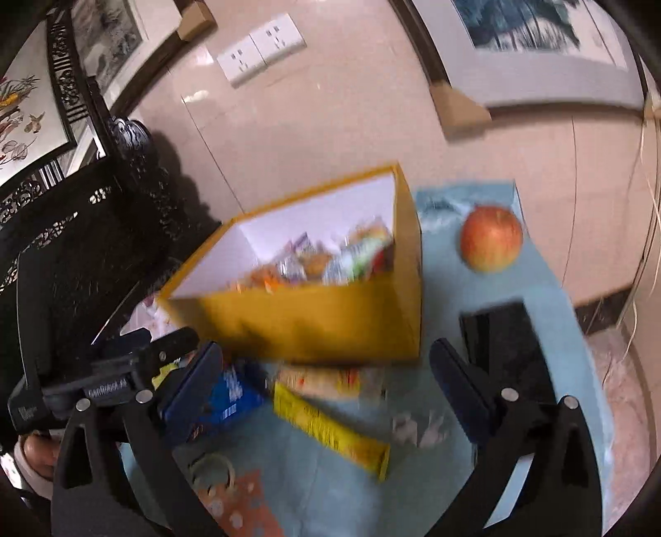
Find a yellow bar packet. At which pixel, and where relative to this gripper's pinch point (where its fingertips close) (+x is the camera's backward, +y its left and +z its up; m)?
(331, 430), offset (-0.052, -0.002, -0.095)

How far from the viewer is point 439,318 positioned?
9.89 inches

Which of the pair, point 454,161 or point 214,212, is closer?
point 454,161

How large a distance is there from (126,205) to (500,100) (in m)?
0.821

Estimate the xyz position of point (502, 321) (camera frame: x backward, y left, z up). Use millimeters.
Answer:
(-202, -170, -49)

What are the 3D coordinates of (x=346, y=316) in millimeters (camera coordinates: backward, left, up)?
(-189, -14, -34)

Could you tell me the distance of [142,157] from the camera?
0.430 metres

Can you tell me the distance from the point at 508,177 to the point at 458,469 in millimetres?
516

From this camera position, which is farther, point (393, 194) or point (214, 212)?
point (214, 212)

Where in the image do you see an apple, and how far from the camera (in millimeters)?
(492, 238), 223 millimeters

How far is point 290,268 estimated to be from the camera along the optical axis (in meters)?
0.308

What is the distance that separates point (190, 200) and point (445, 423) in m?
0.695

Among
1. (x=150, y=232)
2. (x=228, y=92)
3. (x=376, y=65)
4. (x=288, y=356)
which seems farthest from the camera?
(x=150, y=232)

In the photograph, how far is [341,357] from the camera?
0.236 m

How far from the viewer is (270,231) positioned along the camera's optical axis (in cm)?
45.4

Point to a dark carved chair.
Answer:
(83, 231)

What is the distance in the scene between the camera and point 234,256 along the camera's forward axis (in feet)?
1.491

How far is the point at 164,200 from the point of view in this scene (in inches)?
19.69

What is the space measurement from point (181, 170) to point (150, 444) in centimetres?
65.7

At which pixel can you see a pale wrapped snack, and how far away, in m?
(326, 378), 0.226 m

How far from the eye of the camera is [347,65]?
0.341m
